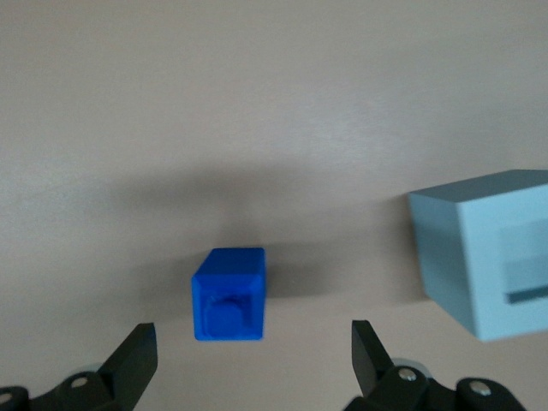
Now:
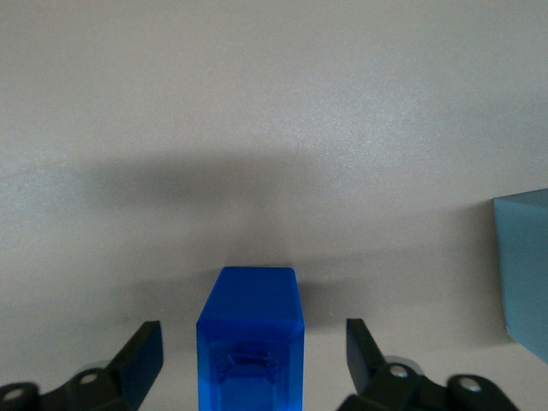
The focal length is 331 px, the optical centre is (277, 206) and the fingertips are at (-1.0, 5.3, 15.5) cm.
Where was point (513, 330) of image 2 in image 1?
[429, 292]
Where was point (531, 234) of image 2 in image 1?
[437, 218]
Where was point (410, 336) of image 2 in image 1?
[353, 297]
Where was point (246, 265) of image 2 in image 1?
[229, 247]
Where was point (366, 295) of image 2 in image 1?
[319, 267]
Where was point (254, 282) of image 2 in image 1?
[233, 256]
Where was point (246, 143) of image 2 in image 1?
[225, 158]
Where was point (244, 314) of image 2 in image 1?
[222, 272]
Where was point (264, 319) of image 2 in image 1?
[235, 273]
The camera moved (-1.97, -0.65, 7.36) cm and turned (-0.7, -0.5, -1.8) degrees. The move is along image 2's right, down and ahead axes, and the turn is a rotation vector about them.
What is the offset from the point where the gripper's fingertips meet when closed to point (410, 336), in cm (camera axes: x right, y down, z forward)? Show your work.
Same point in image 1: (353, 297)
Lens distortion: small
Without the rotation = (353, 297) rotated by (0.7, 0.5, 1.8) degrees = (353, 295)
Parallax in x = 353 − 410 = -57 px
Pixels from centre = 353 − 277 = 76 px
Depth = (focal length × move right − pixels from centre × move ahead) ÷ parallax = (331 × (-1.97) − 76 × 7.36) ÷ (-57) = (-652.07 − 559.36) ÷ (-57) = -1211.43 ÷ (-57) = 21.3 cm
Right of the camera = (x − centre x) × depth ÷ focal length = (410 − 277) × 21.3 ÷ 331 = 8.6 cm
Down from the camera = (y − centre y) × depth ÷ focal length = (336 − 206) × 21.3 ÷ 331 = 8.4 cm
From the fingertips = (right, down, depth) − fingertips = (8.6, 8.4, 21.3) − (-1.0, 5.3, 15.5) = (9.6, 3.1, 5.8) cm
Between the fingers? no
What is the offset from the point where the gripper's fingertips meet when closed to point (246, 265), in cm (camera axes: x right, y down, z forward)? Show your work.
Same point in image 1: (229, 247)
Lens distortion: small
Without the rotation = (229, 247) rotated by (0.7, 0.5, 1.8) degrees = (231, 241)
Parallax in y = 241 − 265 = -24 px
Pixels from centre = 241 − 206 = 35 px
Depth = (focal length × move down − pixels from centre × move ahead) ÷ parallax = (331 × (-0.65) − 35 × 7.36) ÷ (-24) = (-215.15 − 257.6) ÷ (-24) = -472.75 ÷ (-24) = 19.7 cm
Right of the camera = (x − centre x) × depth ÷ focal length = (246 − 277) × 19.7 ÷ 331 = -1.8 cm
Down from the camera = (y − centre y) × depth ÷ focal length = (265 − 206) × 19.7 ÷ 331 = 3.5 cm
From the fingertips = (right, down, depth) − fingertips = (-1.8, 3.5, 19.7) − (-1.0, 5.3, 15.5) = (-0.8, -1.8, 4.2) cm
Between the fingers? no
